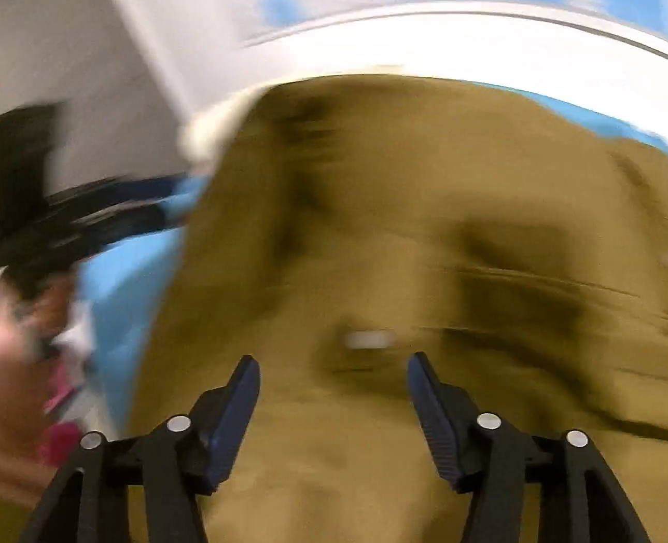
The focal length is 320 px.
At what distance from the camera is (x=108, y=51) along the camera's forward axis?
886 mm

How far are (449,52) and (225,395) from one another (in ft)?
1.483

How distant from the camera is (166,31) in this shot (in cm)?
86.5

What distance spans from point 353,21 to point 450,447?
1.800 ft

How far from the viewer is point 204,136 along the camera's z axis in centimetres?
46.3

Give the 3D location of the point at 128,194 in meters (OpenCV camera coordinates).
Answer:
(-0.168, -0.064, 0.220)

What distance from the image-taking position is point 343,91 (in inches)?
9.38

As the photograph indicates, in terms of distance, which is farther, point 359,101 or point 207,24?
point 207,24

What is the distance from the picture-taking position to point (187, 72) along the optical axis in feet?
3.351

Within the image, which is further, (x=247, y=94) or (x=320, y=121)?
(x=247, y=94)

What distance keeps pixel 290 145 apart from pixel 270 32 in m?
0.510

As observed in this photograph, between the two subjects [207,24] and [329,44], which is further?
[207,24]

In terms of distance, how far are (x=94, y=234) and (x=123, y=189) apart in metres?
0.101

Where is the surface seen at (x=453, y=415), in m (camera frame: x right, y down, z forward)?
(0.033, 0.039, 0.078)

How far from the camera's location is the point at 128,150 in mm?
1164

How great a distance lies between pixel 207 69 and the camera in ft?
2.904

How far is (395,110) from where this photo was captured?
0.225 metres
